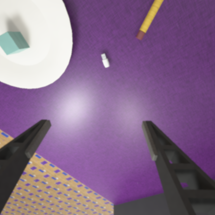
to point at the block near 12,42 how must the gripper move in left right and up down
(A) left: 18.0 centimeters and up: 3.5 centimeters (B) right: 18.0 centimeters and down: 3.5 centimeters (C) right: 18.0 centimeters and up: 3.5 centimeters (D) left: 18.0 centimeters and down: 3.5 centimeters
(A) left: 18.0 centimeters and up: 3.5 centimeters
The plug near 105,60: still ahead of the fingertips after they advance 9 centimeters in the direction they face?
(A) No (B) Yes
(B) Yes
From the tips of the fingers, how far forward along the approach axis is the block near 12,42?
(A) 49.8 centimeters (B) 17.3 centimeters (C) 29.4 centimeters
(B) 17.3 centimeters
